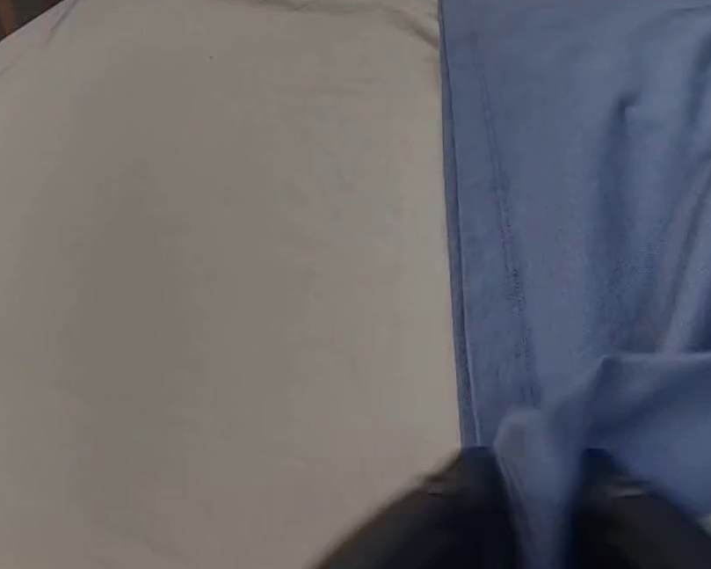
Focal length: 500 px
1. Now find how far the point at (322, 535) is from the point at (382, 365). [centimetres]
Roughly 5.5 cm in a straight line.
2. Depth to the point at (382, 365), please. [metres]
Its depth is about 0.156 m.
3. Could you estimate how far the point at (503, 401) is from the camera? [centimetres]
It's about 13.6 cm away.
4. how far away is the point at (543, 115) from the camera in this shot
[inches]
Estimated at 8.6 in.
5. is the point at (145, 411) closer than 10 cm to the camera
No
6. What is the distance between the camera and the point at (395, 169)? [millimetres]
Somewhere near 219 mm.
